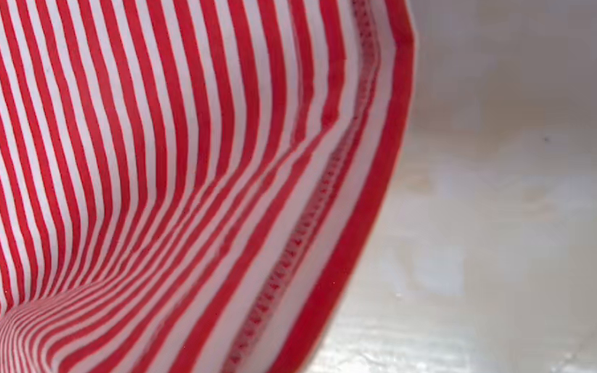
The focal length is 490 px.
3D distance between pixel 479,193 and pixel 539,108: 1.0 inches
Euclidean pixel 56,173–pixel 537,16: 6.6 inches
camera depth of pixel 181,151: 7.0 inches
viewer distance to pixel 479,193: 6.6 inches
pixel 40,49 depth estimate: 7.0 inches
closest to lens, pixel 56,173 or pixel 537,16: pixel 537,16
